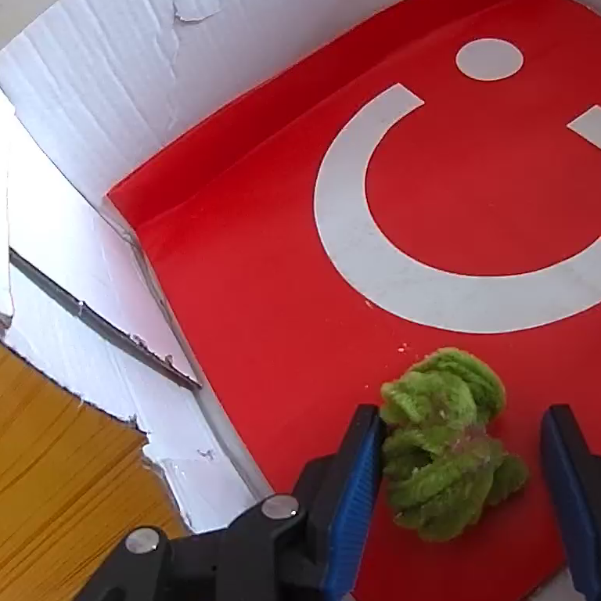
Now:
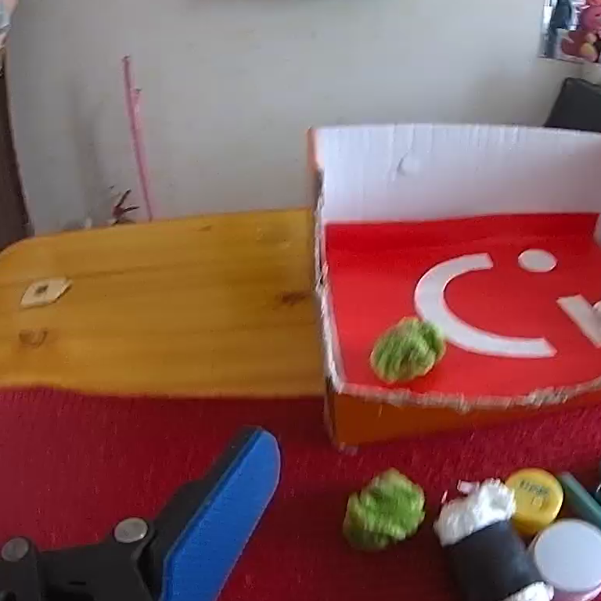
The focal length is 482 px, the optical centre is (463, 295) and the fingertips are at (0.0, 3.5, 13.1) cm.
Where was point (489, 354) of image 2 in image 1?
[541, 326]
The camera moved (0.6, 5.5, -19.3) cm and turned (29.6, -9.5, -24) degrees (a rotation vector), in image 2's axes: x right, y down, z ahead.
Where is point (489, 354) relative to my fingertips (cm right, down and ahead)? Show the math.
Match in image 1: (541, 326)
Lens distortion: small
With the camera's turn undone = (541, 326) rotated by (-29.6, 9.5, 24) degrees = (565, 672)
Shift in y = 672 − 354 = 318 px
Pixels from centre = 672 − 295 = 377 px
Depth = (focal length × move down − pixels from centre × move ahead) ÷ shift = (482 × 5.5 − 377 × (-19.3)) ÷ 318 = (2651 − (-7276.1)) ÷ 318 = 9927.1 ÷ 318 = 31.2 cm
Right of the camera = (x − centre x) × depth ÷ focal length = (489 − 463) × 31.2 ÷ 482 = 1.7 cm
Down from the camera = (y − centre y) × depth ÷ focal length = (354 − 295) × 31.2 ÷ 482 = 3.8 cm
Offset = (right, down, depth) − fingertips = (1.7, 3.8, 31.2) − (0.0, 3.5, 13.1) = (1.7, 0.3, 18.1) cm
Between the fingers? no
